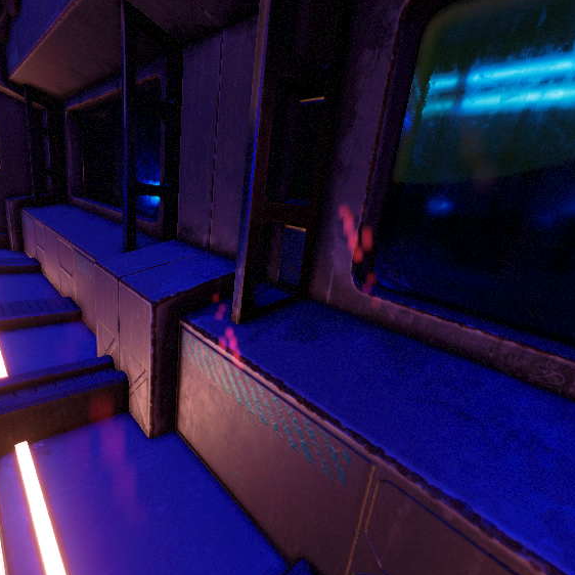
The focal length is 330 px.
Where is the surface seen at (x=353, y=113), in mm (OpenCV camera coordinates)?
(280, -742, 1432)

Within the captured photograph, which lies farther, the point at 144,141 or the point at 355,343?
the point at 144,141

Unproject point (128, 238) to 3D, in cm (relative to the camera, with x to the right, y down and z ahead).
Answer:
(-116, -35, 238)

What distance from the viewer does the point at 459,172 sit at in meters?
1.32

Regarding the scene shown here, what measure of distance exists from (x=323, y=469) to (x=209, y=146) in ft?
6.00

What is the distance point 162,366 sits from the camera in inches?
62.8

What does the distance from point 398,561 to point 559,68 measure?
1.56m

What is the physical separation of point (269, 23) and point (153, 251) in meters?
1.44

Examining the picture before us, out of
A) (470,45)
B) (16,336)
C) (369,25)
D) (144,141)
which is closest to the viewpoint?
(470,45)

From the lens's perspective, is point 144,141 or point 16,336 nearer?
point 16,336

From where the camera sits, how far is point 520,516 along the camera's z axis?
70 cm

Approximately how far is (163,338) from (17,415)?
29.0 inches

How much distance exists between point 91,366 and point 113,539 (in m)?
0.99

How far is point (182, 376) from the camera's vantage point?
1.63 m

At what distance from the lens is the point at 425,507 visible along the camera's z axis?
0.77m

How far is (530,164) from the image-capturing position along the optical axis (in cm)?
116

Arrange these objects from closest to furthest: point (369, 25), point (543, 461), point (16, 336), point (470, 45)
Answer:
point (543, 461), point (470, 45), point (369, 25), point (16, 336)

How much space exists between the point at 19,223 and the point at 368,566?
616 centimetres

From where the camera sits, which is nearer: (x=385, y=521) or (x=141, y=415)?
(x=385, y=521)

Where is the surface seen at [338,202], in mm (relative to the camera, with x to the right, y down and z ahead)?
(230, -390, 1523)

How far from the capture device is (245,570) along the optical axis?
112 centimetres

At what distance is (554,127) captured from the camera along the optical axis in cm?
111

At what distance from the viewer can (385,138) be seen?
1398 mm
